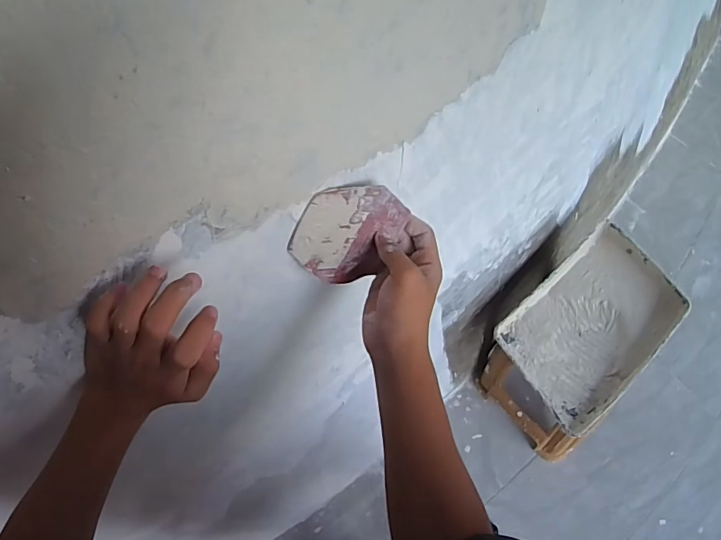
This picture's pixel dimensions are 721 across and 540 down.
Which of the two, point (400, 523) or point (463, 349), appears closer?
point (400, 523)

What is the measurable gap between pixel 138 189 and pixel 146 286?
64mm

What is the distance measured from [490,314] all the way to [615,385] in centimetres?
34.4

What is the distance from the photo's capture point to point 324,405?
74.5 cm

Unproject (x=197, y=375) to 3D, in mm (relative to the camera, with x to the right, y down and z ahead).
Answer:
(-117, 81, 338)

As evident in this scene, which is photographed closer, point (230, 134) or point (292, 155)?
point (230, 134)

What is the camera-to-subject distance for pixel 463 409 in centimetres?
134.6

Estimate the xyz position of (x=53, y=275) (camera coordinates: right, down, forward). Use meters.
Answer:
(-0.196, 0.007, 0.266)

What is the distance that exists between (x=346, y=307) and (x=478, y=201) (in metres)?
0.23

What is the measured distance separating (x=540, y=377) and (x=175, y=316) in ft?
2.58

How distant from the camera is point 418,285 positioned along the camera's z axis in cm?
40.3

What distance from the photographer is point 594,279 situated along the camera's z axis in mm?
941

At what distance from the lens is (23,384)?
0.30m

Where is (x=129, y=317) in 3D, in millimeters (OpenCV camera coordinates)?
(-144, 32, 278)

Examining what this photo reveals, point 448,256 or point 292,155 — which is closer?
point 292,155

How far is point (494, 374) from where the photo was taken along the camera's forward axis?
122.5 cm

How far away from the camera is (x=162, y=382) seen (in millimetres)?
325

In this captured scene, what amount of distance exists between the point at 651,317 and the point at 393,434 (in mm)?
745

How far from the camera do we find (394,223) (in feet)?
1.46

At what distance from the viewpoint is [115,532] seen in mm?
614

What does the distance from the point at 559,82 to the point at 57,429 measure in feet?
2.37

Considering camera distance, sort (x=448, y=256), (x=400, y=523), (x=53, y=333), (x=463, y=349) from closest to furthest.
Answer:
(x=53, y=333) → (x=400, y=523) → (x=448, y=256) → (x=463, y=349)

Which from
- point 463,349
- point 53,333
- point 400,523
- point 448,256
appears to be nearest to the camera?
point 53,333
